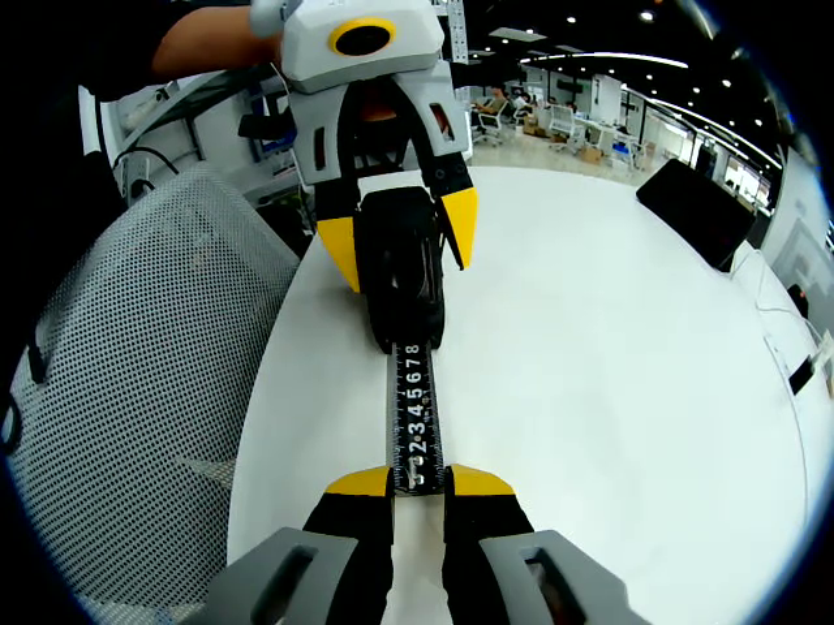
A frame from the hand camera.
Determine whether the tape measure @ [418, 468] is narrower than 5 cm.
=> Yes.
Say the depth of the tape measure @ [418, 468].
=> I'd say 11.5 cm.
